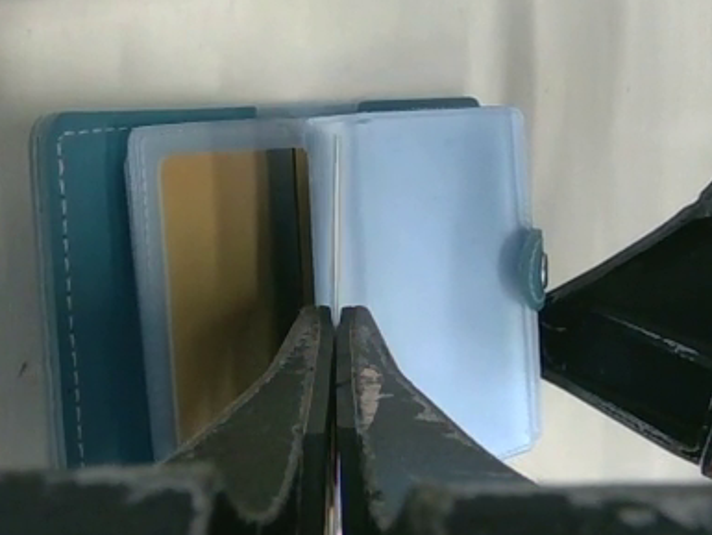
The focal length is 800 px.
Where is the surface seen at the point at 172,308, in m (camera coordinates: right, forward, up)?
(-0.034, 0.147, -0.007)

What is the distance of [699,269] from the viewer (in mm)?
210

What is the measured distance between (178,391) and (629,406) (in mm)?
125

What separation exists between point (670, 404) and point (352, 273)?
3.67 inches

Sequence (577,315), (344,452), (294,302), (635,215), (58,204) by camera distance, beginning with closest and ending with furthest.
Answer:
(344,452) → (58,204) → (294,302) → (577,315) → (635,215)

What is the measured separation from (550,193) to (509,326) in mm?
84

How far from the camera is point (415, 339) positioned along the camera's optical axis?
0.650ft

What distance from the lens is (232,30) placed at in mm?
169

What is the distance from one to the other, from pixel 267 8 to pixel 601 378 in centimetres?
13.6

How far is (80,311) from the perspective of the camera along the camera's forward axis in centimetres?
13.7

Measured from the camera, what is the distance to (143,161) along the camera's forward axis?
0.140m

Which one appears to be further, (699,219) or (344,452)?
(699,219)

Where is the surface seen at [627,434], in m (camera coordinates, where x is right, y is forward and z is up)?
(0.118, 0.351, -0.072)

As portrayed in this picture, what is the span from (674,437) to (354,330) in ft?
0.361

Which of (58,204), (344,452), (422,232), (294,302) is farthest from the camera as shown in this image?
(422,232)

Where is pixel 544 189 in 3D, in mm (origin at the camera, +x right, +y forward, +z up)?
(67, 282, 28)

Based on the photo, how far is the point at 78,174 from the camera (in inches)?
5.33

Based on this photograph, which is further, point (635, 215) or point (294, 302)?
point (635, 215)

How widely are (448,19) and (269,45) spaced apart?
3.00 inches

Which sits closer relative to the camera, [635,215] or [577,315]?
[577,315]

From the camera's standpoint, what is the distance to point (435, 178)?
20.0cm

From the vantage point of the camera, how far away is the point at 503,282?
0.712 ft

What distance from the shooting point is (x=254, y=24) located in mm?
174
